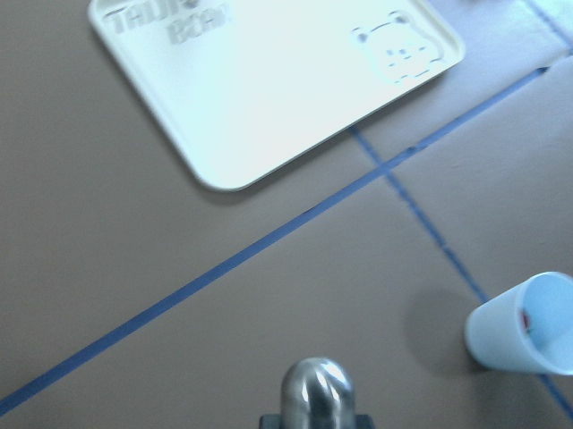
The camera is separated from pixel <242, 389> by 13.0 in.
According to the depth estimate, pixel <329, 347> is 14.1 in from the camera.
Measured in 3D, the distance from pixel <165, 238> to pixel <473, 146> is 14.3 in.
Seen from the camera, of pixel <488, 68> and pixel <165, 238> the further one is pixel <488, 68>.
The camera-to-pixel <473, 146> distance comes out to 19.2 in.
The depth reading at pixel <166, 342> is 13.0 in.
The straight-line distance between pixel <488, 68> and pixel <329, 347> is 16.9 in.
